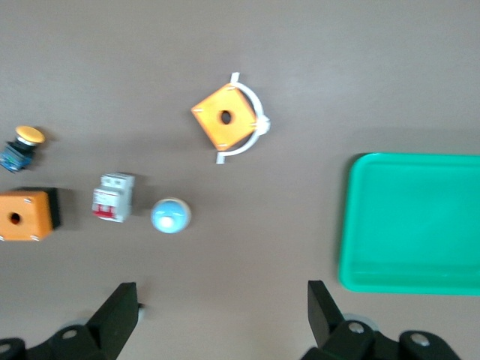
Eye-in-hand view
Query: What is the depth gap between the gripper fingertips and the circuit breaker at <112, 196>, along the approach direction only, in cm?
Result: Approx. 31.4 cm.
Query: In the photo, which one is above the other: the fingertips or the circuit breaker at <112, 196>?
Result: The circuit breaker at <112, 196> appears above the fingertips in the photo.
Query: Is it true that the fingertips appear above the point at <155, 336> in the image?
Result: Yes.
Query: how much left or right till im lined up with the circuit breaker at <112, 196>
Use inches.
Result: Approximately 7.8 in left.
